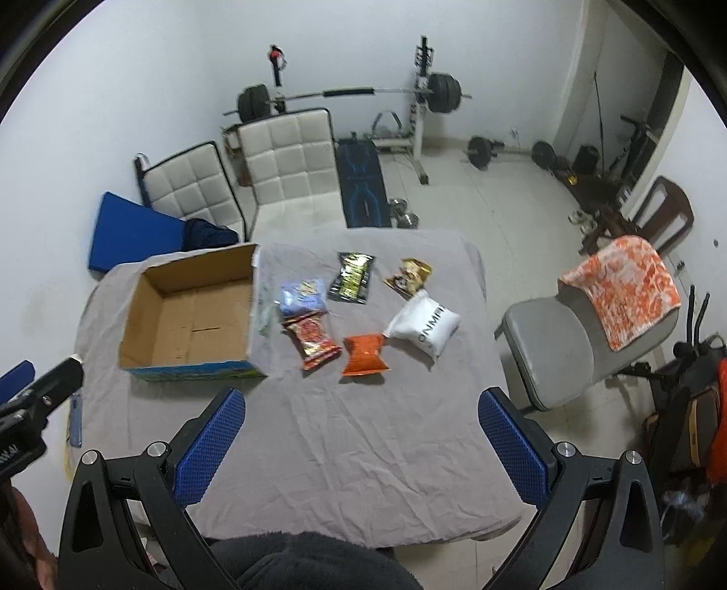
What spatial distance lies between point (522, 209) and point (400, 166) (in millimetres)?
1046

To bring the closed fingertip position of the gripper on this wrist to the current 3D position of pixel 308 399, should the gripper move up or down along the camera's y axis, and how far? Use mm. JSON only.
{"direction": "down", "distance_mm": 134}

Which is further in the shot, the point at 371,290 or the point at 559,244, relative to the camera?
the point at 559,244

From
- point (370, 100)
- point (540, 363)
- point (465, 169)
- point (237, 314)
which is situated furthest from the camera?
point (465, 169)

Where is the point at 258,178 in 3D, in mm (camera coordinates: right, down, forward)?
(-471, -592, 1104)

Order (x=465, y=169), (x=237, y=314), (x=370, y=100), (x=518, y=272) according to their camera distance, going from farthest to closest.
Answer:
(x=465, y=169)
(x=370, y=100)
(x=518, y=272)
(x=237, y=314)

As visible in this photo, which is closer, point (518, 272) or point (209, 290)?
point (209, 290)

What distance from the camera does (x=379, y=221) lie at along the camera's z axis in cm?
158.0

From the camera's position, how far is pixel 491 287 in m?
1.478

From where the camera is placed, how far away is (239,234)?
1141 mm

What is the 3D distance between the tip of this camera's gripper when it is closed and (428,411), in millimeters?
398

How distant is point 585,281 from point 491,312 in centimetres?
63.9

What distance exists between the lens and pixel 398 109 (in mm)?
1836

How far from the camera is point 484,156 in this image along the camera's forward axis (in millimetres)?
1946

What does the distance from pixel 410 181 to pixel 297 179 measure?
111.2 centimetres

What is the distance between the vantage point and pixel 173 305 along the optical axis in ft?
1.955

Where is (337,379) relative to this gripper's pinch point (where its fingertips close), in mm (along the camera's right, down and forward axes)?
(-47, 97, 383)

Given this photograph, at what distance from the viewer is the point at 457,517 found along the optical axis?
37.4cm

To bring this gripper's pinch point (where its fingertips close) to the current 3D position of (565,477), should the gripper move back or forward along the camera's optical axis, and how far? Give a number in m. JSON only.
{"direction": "back", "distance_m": 0.075}

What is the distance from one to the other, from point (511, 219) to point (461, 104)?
113.2 cm

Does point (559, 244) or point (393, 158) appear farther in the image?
point (393, 158)

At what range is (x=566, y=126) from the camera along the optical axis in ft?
5.886

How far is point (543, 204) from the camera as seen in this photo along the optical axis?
1.875 m

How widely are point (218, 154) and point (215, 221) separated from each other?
1.075 feet

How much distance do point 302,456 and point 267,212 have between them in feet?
3.601

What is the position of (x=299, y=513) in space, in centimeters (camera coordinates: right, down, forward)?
(-11.2, 36.3, 38.6)

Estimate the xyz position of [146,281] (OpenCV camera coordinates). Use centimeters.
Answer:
(-54.3, -6.7, 54.2)
